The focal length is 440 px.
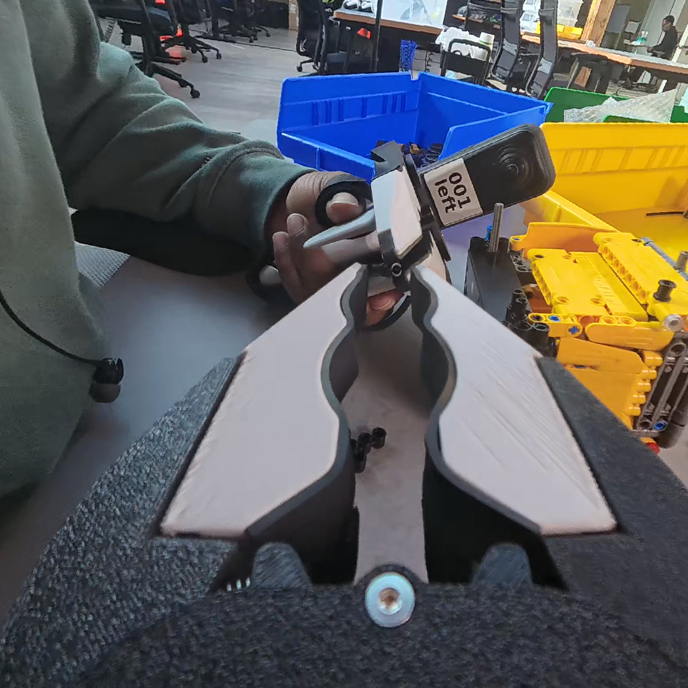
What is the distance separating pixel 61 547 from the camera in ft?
0.226

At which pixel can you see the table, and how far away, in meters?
(187, 327), 0.298 meters

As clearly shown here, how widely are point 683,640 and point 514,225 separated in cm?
48.2

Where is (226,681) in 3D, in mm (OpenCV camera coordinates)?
(-11, 34, 50)

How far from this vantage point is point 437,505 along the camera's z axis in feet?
0.254

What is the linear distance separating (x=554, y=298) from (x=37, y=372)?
230 millimetres

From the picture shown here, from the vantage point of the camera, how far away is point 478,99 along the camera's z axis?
1.940 feet

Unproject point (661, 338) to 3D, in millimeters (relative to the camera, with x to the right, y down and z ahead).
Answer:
(143, -3, 181)

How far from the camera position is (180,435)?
0.082 metres

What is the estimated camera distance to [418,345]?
0.298 m

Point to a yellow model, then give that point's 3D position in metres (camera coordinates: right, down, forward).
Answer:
(610,298), at (0.129, -0.023, 0.197)

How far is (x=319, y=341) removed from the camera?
0.331 feet

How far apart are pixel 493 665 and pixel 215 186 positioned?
329 millimetres

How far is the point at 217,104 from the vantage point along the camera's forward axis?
11.327 ft

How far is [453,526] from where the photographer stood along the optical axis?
0.075 metres
